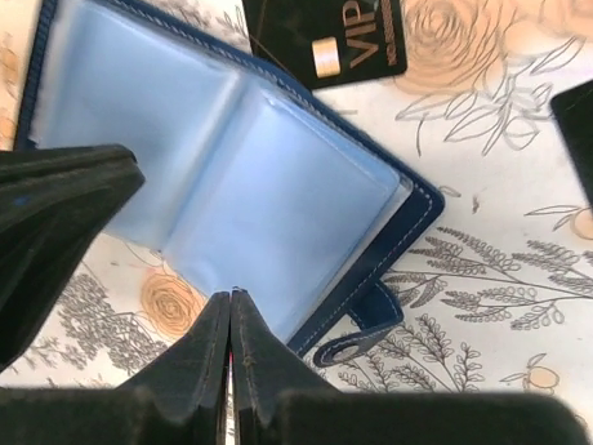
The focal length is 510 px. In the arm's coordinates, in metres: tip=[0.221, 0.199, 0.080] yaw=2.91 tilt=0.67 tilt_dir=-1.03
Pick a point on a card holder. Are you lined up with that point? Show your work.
Card holder: at (267, 197)
Spot straight below the gripper: (300, 241)
Offset right in the image ≈ -0.015 m
Offset up in the image ≈ 0.014 m
Image right, in the arm's axes = (cos(yaw), sin(yaw)) = (cos(2.91), sin(2.91)) = (-0.973, 0.230)
Image up, in the arm's axes = (-sin(yaw), cos(yaw)) = (-0.230, -0.973)
Move = offset right × image right + offset up × image up = -0.015 × (-0.973, 0.230) + 0.014 × (-0.230, -0.973) = (0.011, -0.017) m
New position = tip + move = (0.221, 0.199) + (0.011, -0.017) = (0.232, 0.182) m
Distance to move = √(0.011² + (-0.017)²) = 0.02025 m
Lined up (within 0.02 m)? 0.02025 ≥ 0.02, so no
